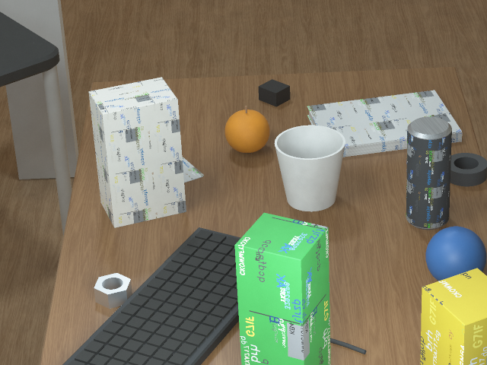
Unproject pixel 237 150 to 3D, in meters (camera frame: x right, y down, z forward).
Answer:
(-0.009, -0.043, 1.990)

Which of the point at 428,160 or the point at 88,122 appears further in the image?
the point at 88,122

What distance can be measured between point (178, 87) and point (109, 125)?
413mm

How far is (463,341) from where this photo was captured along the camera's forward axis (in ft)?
4.728

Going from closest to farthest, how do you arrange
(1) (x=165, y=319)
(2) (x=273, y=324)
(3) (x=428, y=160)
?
1. (2) (x=273, y=324)
2. (1) (x=165, y=319)
3. (3) (x=428, y=160)

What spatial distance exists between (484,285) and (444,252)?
169 millimetres

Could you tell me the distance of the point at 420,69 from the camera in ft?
7.145

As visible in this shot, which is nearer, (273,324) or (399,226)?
(273,324)

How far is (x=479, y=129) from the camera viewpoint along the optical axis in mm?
3298

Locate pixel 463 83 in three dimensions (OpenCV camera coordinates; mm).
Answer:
(528, -238, 3498)

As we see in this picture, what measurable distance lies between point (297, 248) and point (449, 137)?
38.8 centimetres

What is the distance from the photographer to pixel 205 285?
168.6 cm

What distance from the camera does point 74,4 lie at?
4007 mm

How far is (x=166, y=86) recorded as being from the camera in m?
1.806

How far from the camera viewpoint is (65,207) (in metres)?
2.831

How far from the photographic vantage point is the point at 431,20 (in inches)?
150.12

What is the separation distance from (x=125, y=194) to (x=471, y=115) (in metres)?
1.692
